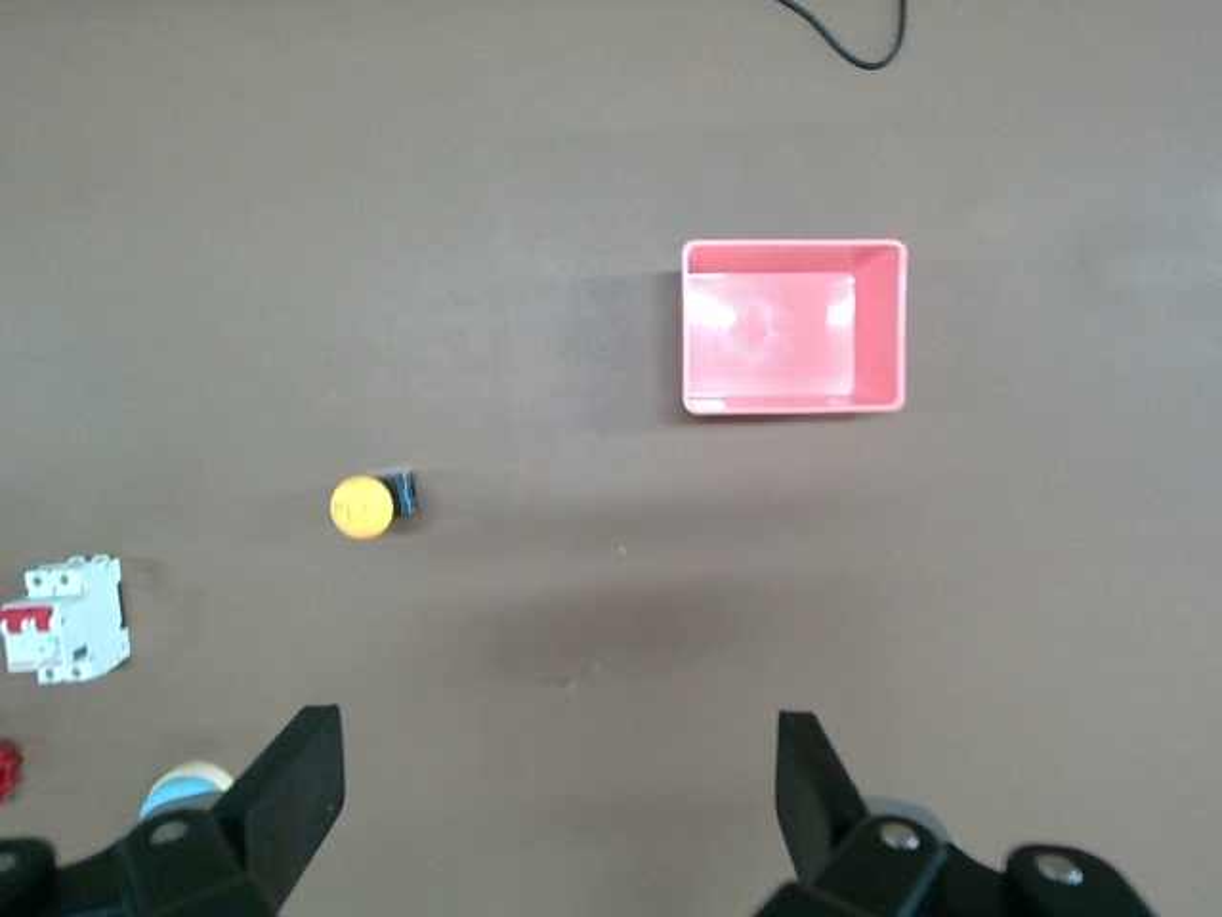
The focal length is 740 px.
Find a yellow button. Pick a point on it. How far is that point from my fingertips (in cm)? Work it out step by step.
Where the fingertips would meet: at (567, 730), depth: about 16.4 cm
Yellow button: at (363, 505), depth: about 46.1 cm
Forward = object depth - fingertip depth = 46.1 - 16.4 = 29.7 cm
Right of the fingertips: about -14.7 cm
Down from the fingertips: about -3.2 cm
Total distance = sqrt(forward^2 + right^2 + down^2) = sqrt(29.7^2 + (-14.7)^2 + (-3.2)^2) = 33.3 cm
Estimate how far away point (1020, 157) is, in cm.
53.7
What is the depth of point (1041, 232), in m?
0.543
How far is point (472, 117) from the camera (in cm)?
51.7
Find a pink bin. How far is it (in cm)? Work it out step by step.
Pixel: (791, 319)
Opposite edges: (684, 327), (904, 327)
Apparent span = 904 - 684 = 220 px
Real span: about 14.9 cm
Distance from the camera = focal length * real span / apparent span = 740 * 14.9 / 220 = 50.1 cm
